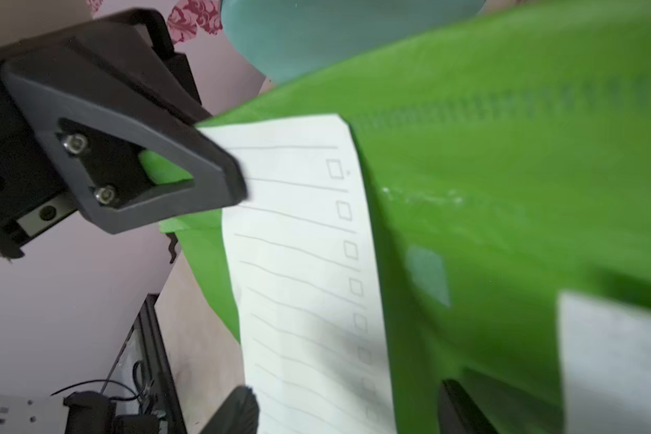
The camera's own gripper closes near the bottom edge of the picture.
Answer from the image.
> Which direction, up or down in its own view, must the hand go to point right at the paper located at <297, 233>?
Up
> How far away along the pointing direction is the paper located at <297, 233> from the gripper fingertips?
~1.0 inches
